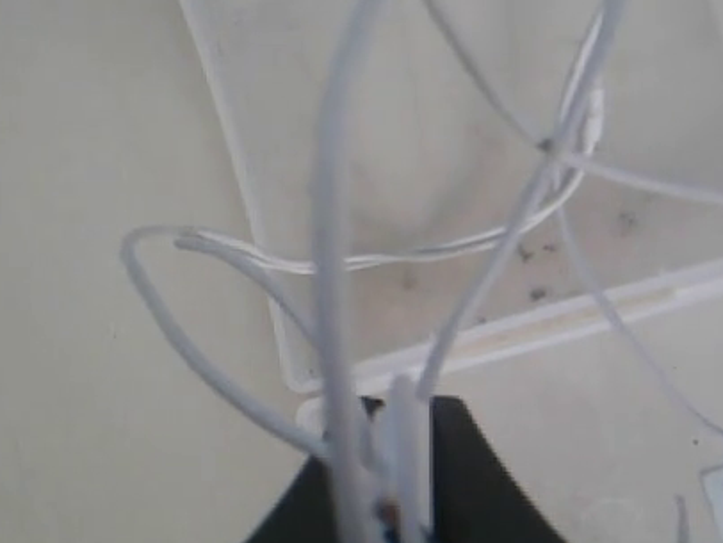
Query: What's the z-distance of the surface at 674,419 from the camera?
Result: 182 mm
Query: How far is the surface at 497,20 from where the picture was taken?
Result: 189 mm
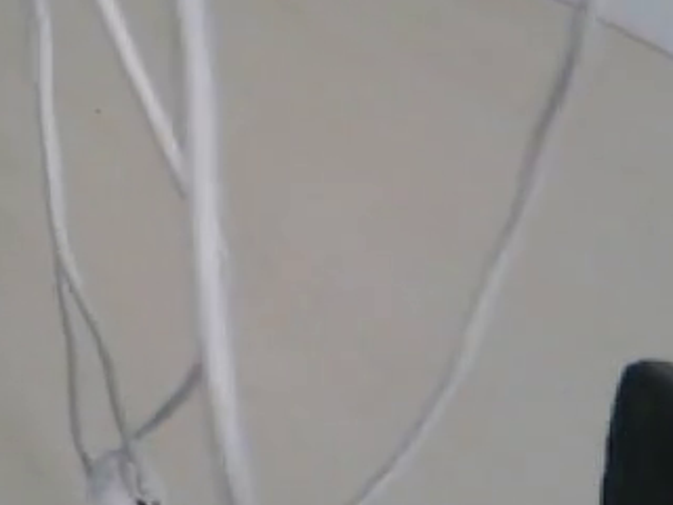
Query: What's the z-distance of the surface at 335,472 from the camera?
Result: 417 mm
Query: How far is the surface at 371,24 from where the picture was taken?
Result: 621 mm
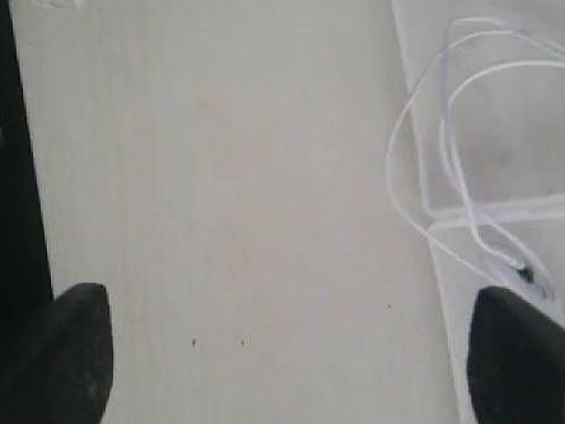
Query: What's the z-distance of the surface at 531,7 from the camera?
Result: 206 mm
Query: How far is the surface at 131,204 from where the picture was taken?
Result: 248 mm
